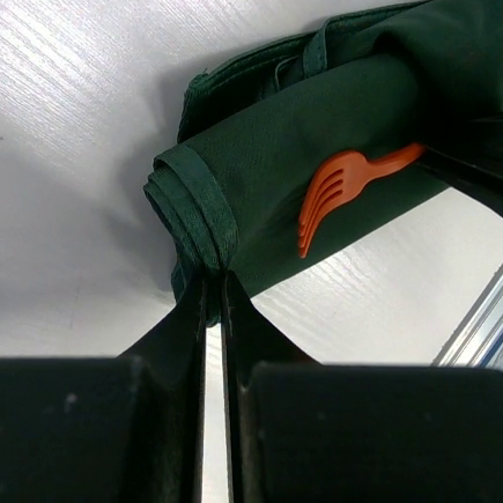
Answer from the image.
(1) Ignoring left-right and up-down, how far ahead of the fingers along the approach axis is the orange utensil @ (341, 178)? Answer in cm. Return JSON.
Solution: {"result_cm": 3.0}
(2) How far are the gripper fingertips from the cloth @ (362, 83)? Answer in cm. Return JSON.
Solution: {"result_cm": 8.0}
(3) left or right of the jaws: the orange utensil @ (341, 178)
Return JSON.
Solution: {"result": "right"}
